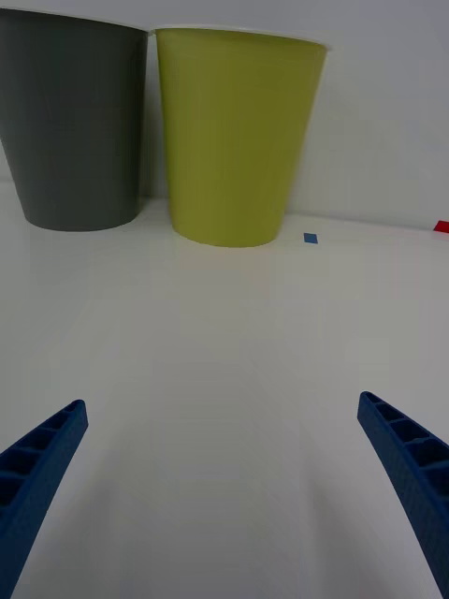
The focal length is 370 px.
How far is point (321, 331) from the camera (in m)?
0.332
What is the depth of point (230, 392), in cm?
25.9
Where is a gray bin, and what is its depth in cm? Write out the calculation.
Location: (74, 123)
Edge pixels: (64, 230), (74, 18)
Size in pixels = √((74 − 64)² + (230 − 18)²) = 212 px
True size ≈ 22.8 cm
Distance from the camera = focal length × true size / size in pixels = 370 × 22.8 / 212 = 39.8 cm
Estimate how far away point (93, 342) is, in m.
0.292
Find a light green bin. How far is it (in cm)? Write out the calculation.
Location: (235, 136)
Edge pixels: (224, 246), (242, 32)
Size in pixels = √((242 − 224)² + (246 − 32)²) = 215 px
True size ≈ 22.7 cm
Distance from the camera = focal length × true size / size in pixels = 370 × 22.7 / 215 = 39.1 cm
